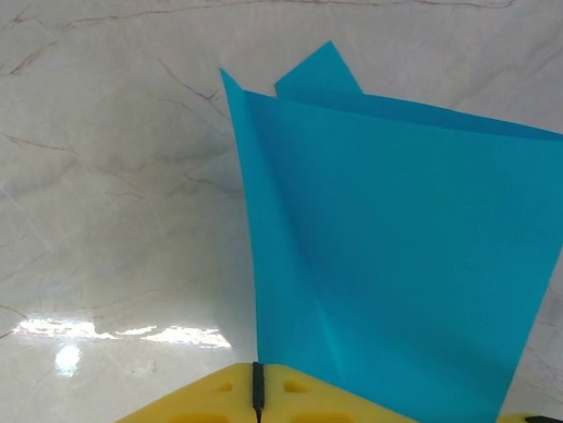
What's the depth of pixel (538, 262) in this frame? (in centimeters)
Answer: 14.5 cm
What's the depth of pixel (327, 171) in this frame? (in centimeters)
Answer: 12.4 cm
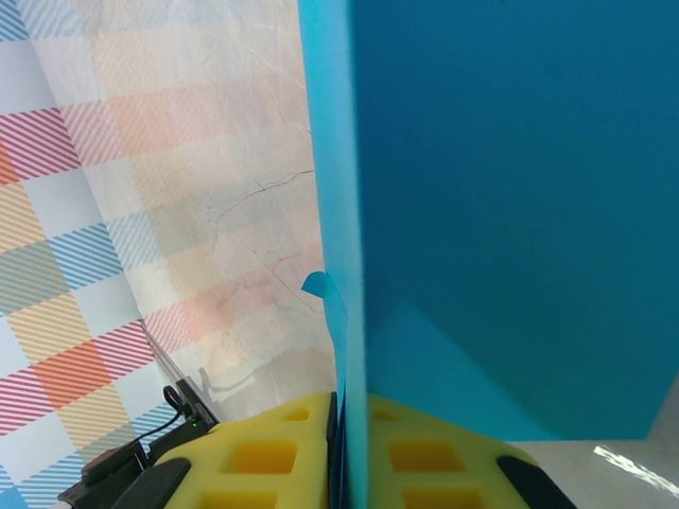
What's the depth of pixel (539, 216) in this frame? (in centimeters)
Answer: 7.7 cm
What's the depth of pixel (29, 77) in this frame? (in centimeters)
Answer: 56.0 cm
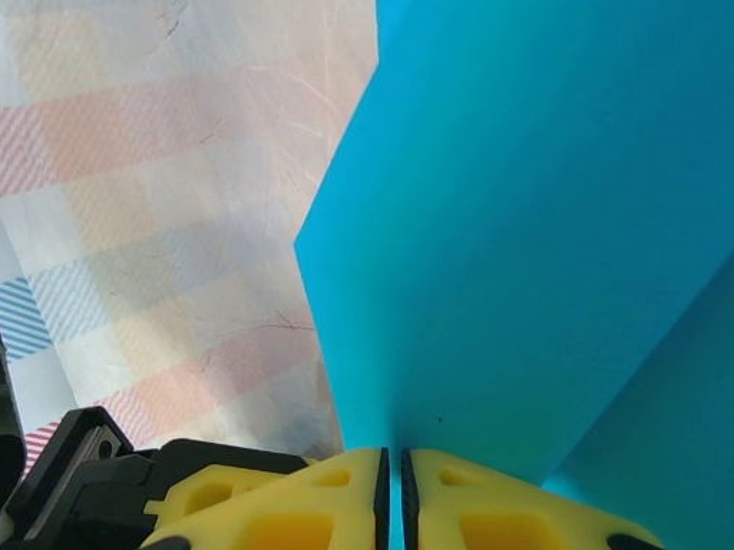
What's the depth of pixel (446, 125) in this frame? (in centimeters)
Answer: 7.7 cm
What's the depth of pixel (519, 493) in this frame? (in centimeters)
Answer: 7.1 cm
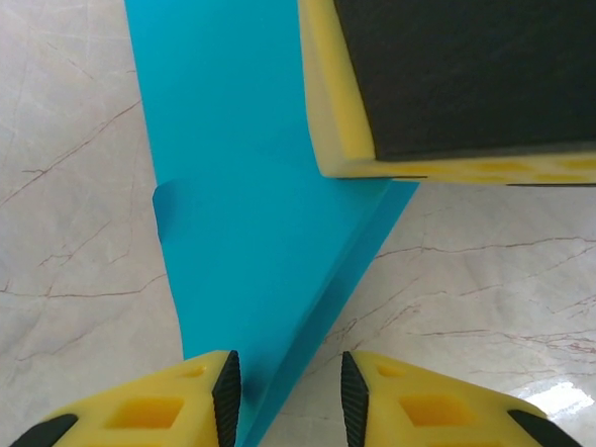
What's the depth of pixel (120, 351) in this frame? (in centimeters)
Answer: 11.8 cm
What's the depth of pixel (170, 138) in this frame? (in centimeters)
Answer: 12.1 cm
